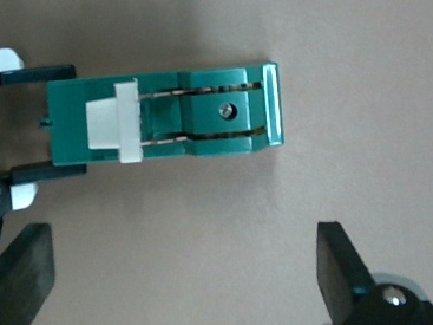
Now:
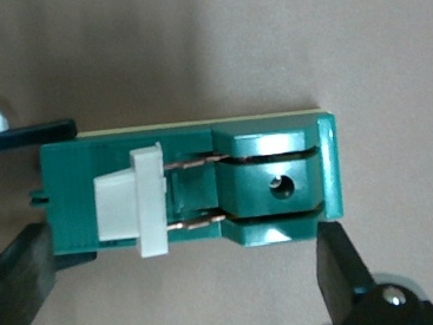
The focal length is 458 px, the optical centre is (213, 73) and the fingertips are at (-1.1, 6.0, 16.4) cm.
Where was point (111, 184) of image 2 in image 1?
[99, 107]
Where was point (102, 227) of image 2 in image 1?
[91, 139]
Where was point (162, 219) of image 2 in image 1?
[137, 135]
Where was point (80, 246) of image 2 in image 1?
[74, 159]
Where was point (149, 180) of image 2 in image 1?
[127, 104]
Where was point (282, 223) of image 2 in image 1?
[229, 139]
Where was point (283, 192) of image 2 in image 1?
[229, 115]
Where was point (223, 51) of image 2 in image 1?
[194, 13]
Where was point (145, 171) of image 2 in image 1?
[124, 97]
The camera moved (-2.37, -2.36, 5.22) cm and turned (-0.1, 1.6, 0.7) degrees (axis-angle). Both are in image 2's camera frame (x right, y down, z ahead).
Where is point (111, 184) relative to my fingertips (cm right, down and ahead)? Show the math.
Same point in image 1: (99, 107)
Lens distortion: small
With the camera's turn undone = (99, 107) rotated by (0.1, -1.6, -0.7) degrees = (86, 108)
Shift in y = 108 - 184 = -76 px
Pixels from centre = 108 - 73 = 35 px
Depth = (focal length * move down - pixels from centre * move ahead) / shift = (458 * (-2.36) - 35 * 5.22) / (-76) = (-1080.88 - 182.7) / (-76) = -1263.58 / (-76) = 16.6 cm
Right of the camera = (x - centre x) * depth / focal length = (111 - 213) * 16.6 / 458 = -3.7 cm
Down from the camera = (y - centre y) * depth / focal length = (184 - 73) * 16.6 / 458 = 4.0 cm
Offset = (right, down, depth) - fingertips = (-3.7, 4.0, 16.6) - (-1.1, 6.0, 16.4) = (-2.6, -2.0, 0.2) cm
Is that point where the fingertips would close? no
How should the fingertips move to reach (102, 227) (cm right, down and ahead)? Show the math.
Same point in image 1: (91, 139)
Lens distortion: small
With the camera's turn undone = (91, 139) rotated by (0.1, -1.6, -0.7) degrees = (78, 140)
Shift in y = 140 - 227 = -87 px
Pixels from centre = 140 - 73 = 67 px
Depth = (focal length * move down - pixels from centre * move ahead) / shift = (458 * (-2.36) - 67 * 5.22) / (-87) = (-1080.88 - 349.74) / (-87) = -1430.62 / (-87) = 16.4 cm
Right of the camera = (x - centre x) * depth / focal length = (102 - 213) * 16.4 / 458 = -4.0 cm
Down from the camera = (y - centre y) * depth / focal length = (227 - 73) * 16.4 / 458 = 5.5 cm
Offset = (right, down, depth) - fingertips = (-4.0, 5.5, 16.4) - (-1.1, 6.0, 16.4) = (-2.9, -0.5, 0.0) cm
Is that point where the fingertips would close? maybe
